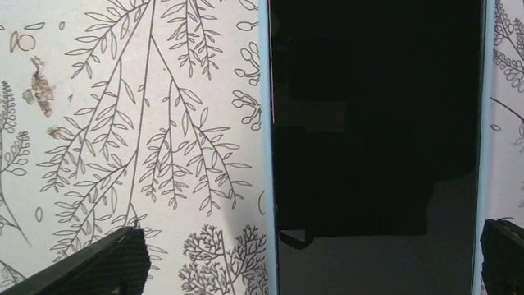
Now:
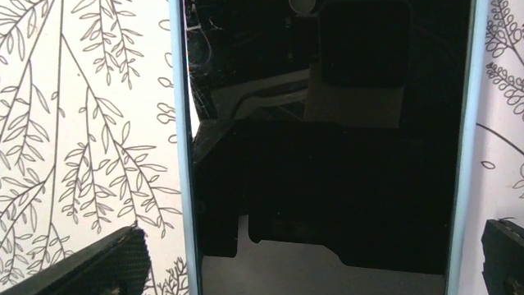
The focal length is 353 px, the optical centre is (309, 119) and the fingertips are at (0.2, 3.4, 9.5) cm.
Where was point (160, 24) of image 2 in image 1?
[237, 25]
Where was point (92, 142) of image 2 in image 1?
[173, 127]
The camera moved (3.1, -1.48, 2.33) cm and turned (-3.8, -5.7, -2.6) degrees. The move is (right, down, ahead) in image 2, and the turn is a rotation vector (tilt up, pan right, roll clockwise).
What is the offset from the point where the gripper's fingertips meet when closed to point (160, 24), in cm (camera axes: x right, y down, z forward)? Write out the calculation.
In image 1: (237, 25)
Lens distortion: small
Corrected for the turn = (237, 25) rotated by (3.8, 5.7, 2.6) degrees = (277, -1)
Disparity in x = 277 - 160 = 117 px
Pixels from centre = 277 - 309 = -32 px
Depth = (focal length * move right - pixels from centre * move ahead) / disparity = (353 * 3.1 - (-32) * 2.33) / 117 = (1094.3 - (-74.56)) / 117 = 1168.86 / 117 = 10.0 cm
Right of the camera = (x - centre x) * depth / focal length = (160 - 309) * 10.0 / 353 = -4.2 cm
Down from the camera = (y - centre y) * depth / focal length = (24 - 119) * 10.0 / 353 = -2.7 cm
Offset = (right, down, depth) - fingertips = (-4.2, -2.7, 10.0) - (0.2, 3.4, 9.5) = (-4.4, -6.1, 0.5) cm
Between the fingers? no
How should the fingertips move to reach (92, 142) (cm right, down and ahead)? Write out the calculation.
In image 1: (173, 127)
Lens distortion: small
Corrected for the turn = (173, 127) rotated by (3.8, 5.7, 2.6) degrees = (212, 98)
Disparity in x = 212 - 92 = 120 px
Pixels from centre = 212 - 309 = -97 px
Depth = (focal length * move right - pixels from centre * move ahead) / disparity = (353 * 3.1 - (-97) * 2.33) / 120 = (1094.3 - (-226.01)) / 120 = 1320.31 / 120 = 11.0 cm
Right of the camera = (x - centre x) * depth / focal length = (92 - 309) * 11.0 / 353 = -6.8 cm
Down from the camera = (y - centre y) * depth / focal length = (142 - 119) * 11.0 / 353 = 0.7 cm
Offset = (right, down, depth) - fingertips = (-6.8, 0.7, 11.0) - (0.2, 3.4, 9.5) = (-7.0, -2.7, 1.5) cm
Between the fingers? no
